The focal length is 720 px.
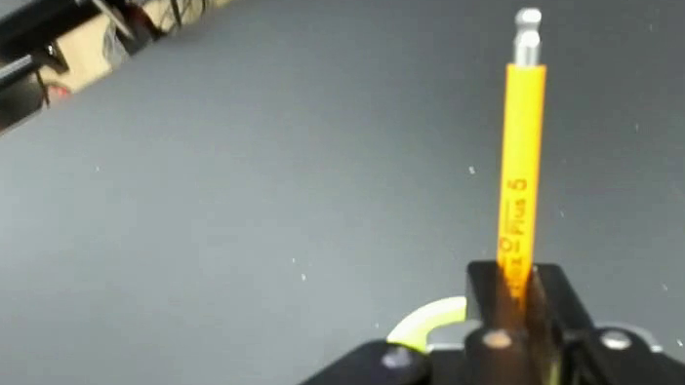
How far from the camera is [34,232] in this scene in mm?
491

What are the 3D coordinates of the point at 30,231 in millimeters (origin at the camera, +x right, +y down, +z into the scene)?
(-207, 27, 492)

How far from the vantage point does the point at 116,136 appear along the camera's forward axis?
505 mm

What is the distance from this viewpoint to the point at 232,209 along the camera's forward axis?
0.462 meters

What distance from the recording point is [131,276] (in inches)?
18.15

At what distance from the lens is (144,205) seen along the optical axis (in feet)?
1.571

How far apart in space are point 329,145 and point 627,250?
0.634 feet

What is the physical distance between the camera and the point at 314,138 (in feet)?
1.534

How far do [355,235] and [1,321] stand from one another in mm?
236

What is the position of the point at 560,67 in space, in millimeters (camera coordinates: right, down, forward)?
(137, -78, 445)

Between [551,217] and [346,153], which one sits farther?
[346,153]

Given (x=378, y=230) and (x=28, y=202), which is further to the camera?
(x=28, y=202)

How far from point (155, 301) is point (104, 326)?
0.035 meters

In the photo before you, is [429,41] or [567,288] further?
[429,41]

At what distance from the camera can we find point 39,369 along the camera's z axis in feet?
1.481

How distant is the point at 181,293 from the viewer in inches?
17.63

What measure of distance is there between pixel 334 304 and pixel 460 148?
123 mm

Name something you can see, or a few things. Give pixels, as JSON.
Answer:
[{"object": "mug", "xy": [429, 320]}]
